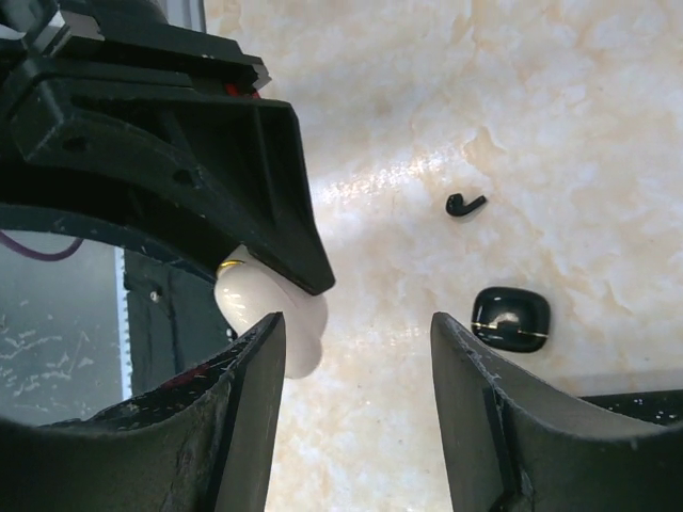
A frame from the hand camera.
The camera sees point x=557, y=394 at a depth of 8 cm.
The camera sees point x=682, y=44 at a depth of 32 cm.
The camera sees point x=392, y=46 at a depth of 41 cm.
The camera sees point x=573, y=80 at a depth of 34 cm.
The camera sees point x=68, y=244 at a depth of 52 cm.
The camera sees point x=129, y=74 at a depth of 13 cm.
